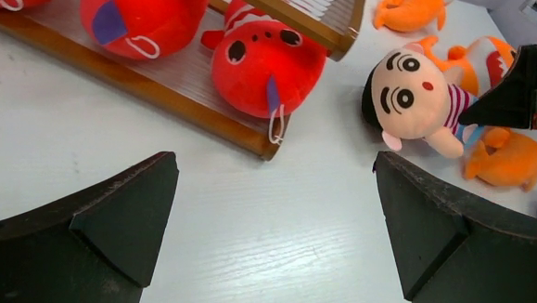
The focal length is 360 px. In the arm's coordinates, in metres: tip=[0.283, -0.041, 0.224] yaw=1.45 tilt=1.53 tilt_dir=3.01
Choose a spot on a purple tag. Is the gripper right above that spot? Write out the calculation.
Purple tag: at (108, 28)
Going straight down, the gripper lands at: (181, 275)
Gap right in the picture ~ -0.105 m
Gap up in the picture ~ 0.157 m
Picture right, in the arm's axes = (cos(yaw), sin(yaw)) = (cos(1.45), sin(1.45)) = (0.121, 0.993)
Picture up, in the arm's axes = (-sin(yaw), cos(yaw)) = (-0.993, 0.121)
Move = gap right * picture right + gap up * picture up = -0.105 * (0.121, 0.993) + 0.157 * (-0.993, 0.121) = (-0.169, -0.085) m
Target = tip + move = (0.283, -0.041) + (-0.169, -0.085) = (0.114, -0.126) m
Length of the move = sqrt((-0.169)**2 + (-0.085)**2) = 0.189 m
Lined up (within 0.02 m)? 0.189 >= 0.02, so no
